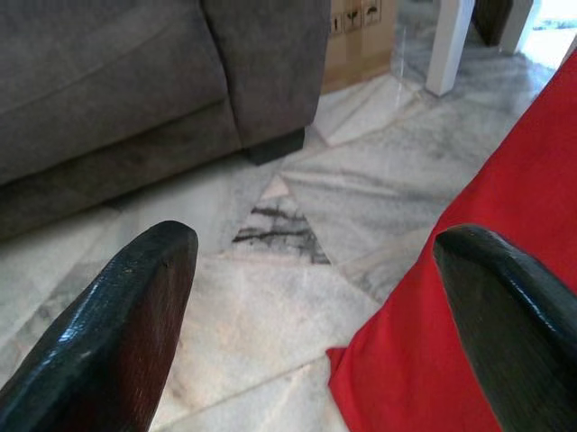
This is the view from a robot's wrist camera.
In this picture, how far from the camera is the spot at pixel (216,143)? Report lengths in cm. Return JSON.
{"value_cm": 74.1}
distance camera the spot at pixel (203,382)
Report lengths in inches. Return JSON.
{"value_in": 23.0}
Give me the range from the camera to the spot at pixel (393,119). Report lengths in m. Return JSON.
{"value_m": 0.884}
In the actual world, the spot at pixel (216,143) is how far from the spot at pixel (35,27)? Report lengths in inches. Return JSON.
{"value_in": 13.2}
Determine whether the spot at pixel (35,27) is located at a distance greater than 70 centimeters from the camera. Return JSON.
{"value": false}
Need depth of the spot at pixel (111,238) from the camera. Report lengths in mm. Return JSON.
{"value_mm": 787}
